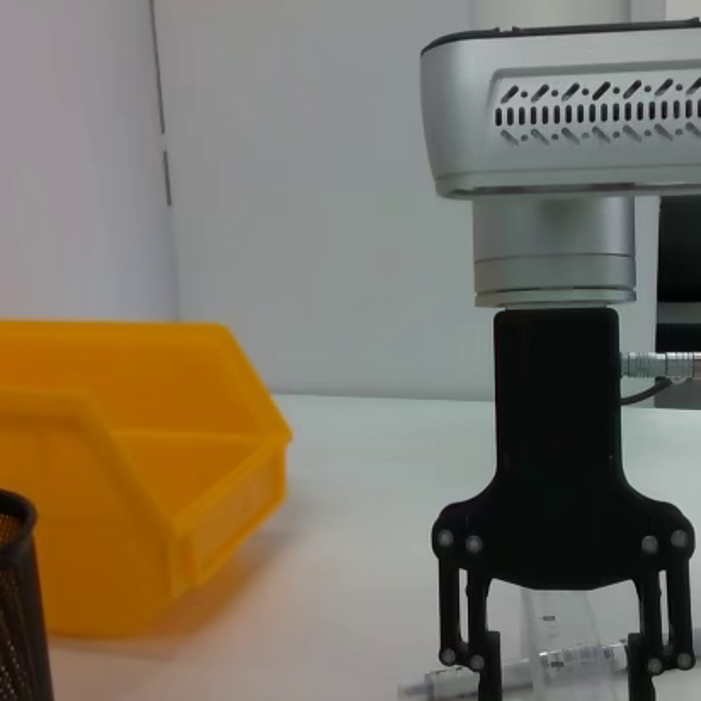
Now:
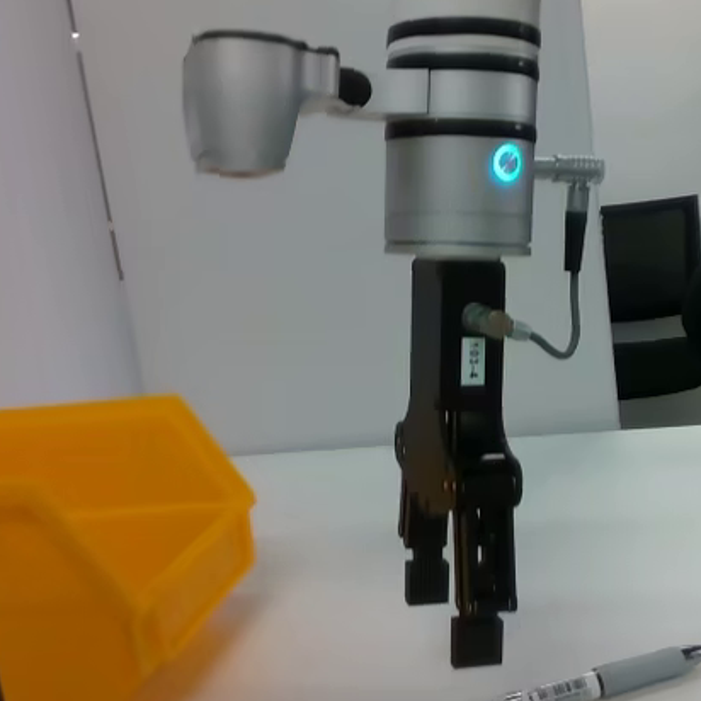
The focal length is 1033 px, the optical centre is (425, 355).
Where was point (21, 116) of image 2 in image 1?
[88, 28]
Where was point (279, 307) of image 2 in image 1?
[325, 249]
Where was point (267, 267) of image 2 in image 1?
[317, 208]
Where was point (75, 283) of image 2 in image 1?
[125, 203]
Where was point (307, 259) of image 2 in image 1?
[357, 203]
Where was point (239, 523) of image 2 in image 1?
[275, 458]
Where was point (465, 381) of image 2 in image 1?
moved
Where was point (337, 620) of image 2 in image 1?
[363, 564]
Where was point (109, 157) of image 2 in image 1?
[170, 80]
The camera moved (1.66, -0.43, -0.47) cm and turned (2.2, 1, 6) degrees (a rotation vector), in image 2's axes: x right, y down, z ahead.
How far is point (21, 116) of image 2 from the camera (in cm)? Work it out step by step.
Same point in image 1: (88, 28)
Lens distortion: small
Corrected for the turn = (88, 28) rotated by (-2.2, -1, -6) degrees = (41, 107)
Disparity in x = 41 − 21 = 20 px
Pixels from centre = 41 − 425 = -384 px
Depth = (focal length × move right − pixels from centre × move ahead) ÷ disparity = (1033 × 1.66 − (-384) × (-0.47)) ÷ 20 = (1714.78 − 180.48) ÷ 20 = 1534.3 ÷ 20 = 76.7 cm
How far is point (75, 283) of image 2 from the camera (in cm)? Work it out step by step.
Same point in image 1: (125, 203)
Lens distortion: small
Corrected for the turn = (125, 203) rotated by (-2.2, -1, -6) degrees = (94, 276)
Disparity in x = 94 − 75 = 19 px
Pixels from centre = 94 − 425 = -331 px
Depth = (focal length × move right − pixels from centre × move ahead) ÷ disparity = (1033 × 1.66 − (-331) × (-0.47)) ÷ 19 = (1714.78 − 155.57) ÷ 19 = 1559.21 ÷ 19 = 82.1 cm
